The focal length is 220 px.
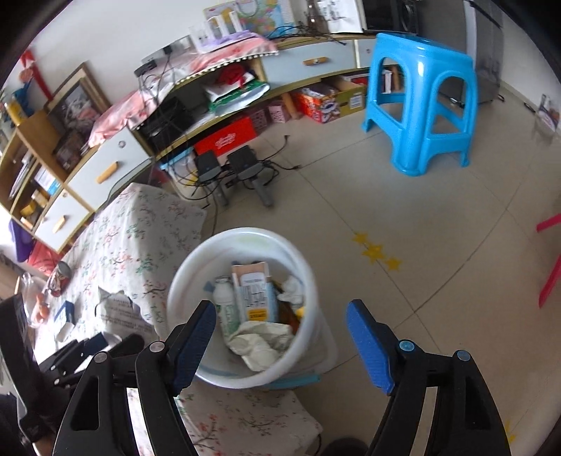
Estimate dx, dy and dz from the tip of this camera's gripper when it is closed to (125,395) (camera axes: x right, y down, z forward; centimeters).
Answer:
(-6.5, 2.4, -7.4)

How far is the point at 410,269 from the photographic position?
48.2 centimetres

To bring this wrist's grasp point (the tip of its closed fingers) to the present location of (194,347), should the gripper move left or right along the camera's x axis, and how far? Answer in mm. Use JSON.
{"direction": "left", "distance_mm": 38}

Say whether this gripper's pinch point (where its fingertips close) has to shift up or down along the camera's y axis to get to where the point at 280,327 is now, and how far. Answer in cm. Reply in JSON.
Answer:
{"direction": "down", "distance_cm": 6.8}

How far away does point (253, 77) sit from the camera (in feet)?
2.19

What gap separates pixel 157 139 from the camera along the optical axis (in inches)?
25.87

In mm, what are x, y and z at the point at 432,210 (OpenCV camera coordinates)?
(462, -112, 541)

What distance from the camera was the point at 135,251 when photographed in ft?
0.96

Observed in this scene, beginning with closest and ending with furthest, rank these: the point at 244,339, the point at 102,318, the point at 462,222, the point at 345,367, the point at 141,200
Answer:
the point at 102,318 → the point at 244,339 → the point at 141,200 → the point at 345,367 → the point at 462,222

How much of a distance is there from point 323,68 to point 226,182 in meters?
0.68

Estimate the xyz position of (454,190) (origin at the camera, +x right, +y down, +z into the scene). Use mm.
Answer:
(595, -192, 550)

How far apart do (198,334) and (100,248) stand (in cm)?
42.0

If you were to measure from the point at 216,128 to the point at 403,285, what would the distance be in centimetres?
92.9

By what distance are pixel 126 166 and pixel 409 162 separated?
3.414 feet

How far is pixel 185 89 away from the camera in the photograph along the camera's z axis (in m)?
0.69

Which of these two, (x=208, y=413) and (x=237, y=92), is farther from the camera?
(x=237, y=92)

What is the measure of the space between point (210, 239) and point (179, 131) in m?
0.67

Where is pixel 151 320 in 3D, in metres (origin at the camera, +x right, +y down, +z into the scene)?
(-0.162, 0.091, 0.223)

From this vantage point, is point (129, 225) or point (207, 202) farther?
point (207, 202)

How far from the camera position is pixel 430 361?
0.06 m

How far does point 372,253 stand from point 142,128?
889mm

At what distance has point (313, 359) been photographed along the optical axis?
12.99 inches

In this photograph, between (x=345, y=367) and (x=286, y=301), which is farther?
(x=345, y=367)

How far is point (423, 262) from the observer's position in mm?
480

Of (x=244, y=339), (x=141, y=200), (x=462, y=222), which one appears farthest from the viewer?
(x=462, y=222)

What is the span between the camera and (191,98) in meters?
0.74

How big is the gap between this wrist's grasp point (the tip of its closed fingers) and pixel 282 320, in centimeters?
18.2
